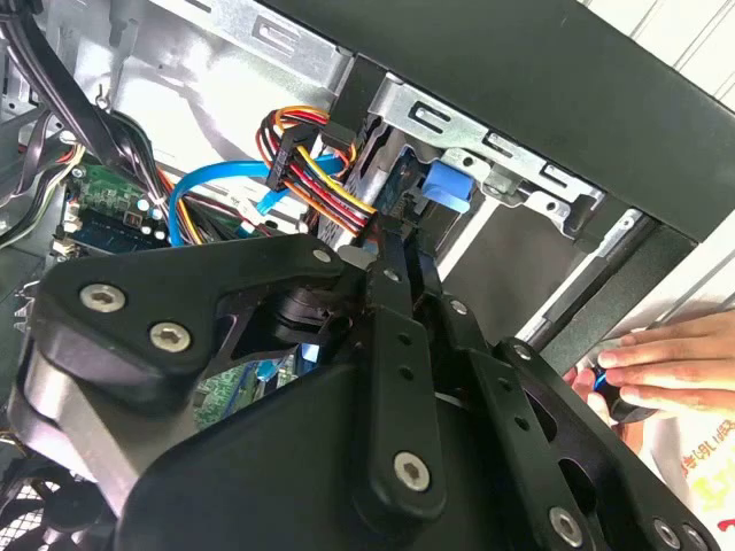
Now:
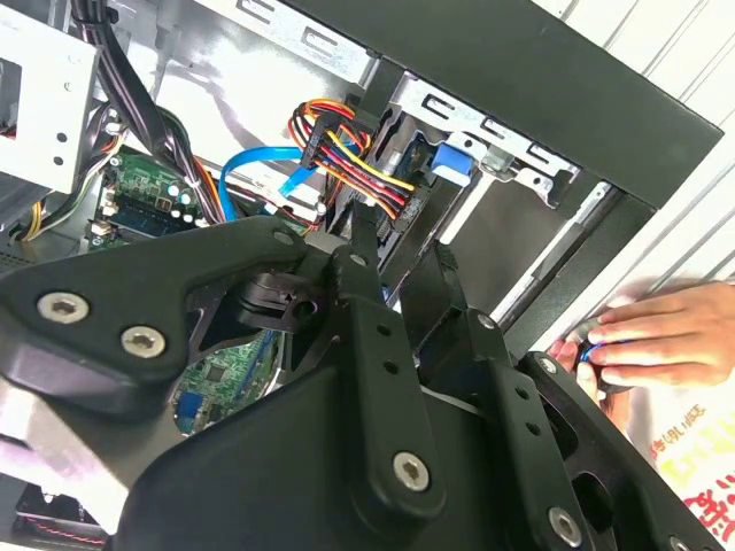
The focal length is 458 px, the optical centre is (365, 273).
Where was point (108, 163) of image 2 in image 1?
[70, 174]
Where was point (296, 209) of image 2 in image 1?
[281, 225]
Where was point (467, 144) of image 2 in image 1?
[467, 162]
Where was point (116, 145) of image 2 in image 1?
[76, 154]
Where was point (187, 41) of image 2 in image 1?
[155, 39]
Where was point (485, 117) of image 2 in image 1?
[488, 131]
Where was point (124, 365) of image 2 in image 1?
on the gripper
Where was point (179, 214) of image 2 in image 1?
[150, 230]
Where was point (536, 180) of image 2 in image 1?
[550, 206]
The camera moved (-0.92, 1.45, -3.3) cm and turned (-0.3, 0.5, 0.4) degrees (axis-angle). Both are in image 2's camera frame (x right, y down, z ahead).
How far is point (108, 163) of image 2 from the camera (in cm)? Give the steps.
Same point in image 1: (70, 174)
Lens distortion: small
Corrected for the turn = (70, 174) rotated by (0.3, -0.5, -0.4) degrees = (63, 173)
Disparity in x = 63 - 108 = -45 px
Pixels from centre = 63 - 365 = -302 px
Depth = (focal length * move right - pixels from centre * move ahead) / disparity = (458 * (-0.92) - (-302) * (-3.3)) / (-45) = (-421.36 - 996.6) / (-45) = -1417.96 / (-45) = 31.5 cm
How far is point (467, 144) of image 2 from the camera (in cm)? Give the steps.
Same point in image 1: (467, 162)
Lens distortion: small
Corrected for the turn = (467, 162) rotated by (0.3, -0.5, -0.4) degrees = (462, 159)
Disparity in y = 159 - 144 = 15 px
Pixels from centre = 159 - 273 = -114 px
Depth = (focal length * move down - pixels from centre * move ahead) / disparity = (458 * 1.45 - (-114) * (-3.3)) / 15 = (664.1 - 376.2) / 15 = 287.9 / 15 = 19.2 cm
